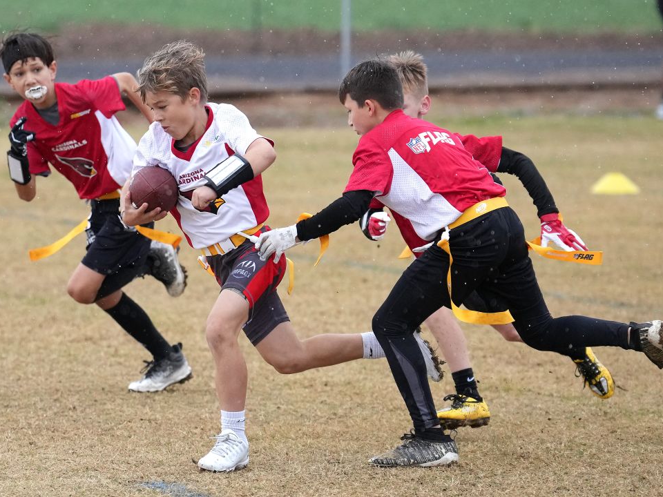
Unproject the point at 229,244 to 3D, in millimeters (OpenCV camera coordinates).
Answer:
(-423, -16, 8112)

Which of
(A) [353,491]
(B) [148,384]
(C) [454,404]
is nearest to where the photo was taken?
(A) [353,491]

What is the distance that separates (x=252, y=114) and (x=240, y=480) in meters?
27.9

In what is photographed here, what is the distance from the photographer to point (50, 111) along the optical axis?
33.3ft

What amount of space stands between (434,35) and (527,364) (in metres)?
33.8

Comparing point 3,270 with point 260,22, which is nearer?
point 3,270

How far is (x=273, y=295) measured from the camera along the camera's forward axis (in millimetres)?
8240

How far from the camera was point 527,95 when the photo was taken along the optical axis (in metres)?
38.1

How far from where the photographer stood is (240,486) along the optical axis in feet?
23.7

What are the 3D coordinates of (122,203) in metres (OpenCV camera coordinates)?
(-0.86, -0.19, 8.07)

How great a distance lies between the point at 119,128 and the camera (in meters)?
10.5

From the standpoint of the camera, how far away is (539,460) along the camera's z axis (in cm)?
785

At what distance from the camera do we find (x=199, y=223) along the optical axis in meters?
8.14

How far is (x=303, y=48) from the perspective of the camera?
144ft

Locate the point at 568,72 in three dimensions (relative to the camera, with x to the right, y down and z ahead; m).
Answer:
(4.93, -3.68, 40.88)

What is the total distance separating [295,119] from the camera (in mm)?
34776

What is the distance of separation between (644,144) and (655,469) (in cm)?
2337

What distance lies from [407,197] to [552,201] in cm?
126

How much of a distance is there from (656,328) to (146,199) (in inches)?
82.4

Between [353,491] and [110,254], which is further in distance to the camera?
[110,254]

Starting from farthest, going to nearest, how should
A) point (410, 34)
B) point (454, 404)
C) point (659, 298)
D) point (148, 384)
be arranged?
point (410, 34), point (659, 298), point (148, 384), point (454, 404)

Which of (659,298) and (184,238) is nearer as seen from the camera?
(659,298)

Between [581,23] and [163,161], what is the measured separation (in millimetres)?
41555
